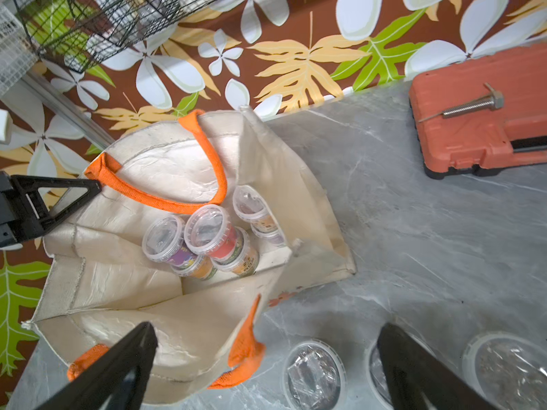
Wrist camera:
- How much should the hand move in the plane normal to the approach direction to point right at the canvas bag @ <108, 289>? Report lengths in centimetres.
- 19.4 centimetres to the left; 12.5 centimetres down
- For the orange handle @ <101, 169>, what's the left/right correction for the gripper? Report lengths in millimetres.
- 212 millimetres to the left
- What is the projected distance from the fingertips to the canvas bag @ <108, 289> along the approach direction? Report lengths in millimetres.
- about 145 millimetres
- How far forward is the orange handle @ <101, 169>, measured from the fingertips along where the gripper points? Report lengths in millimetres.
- about 218 millimetres
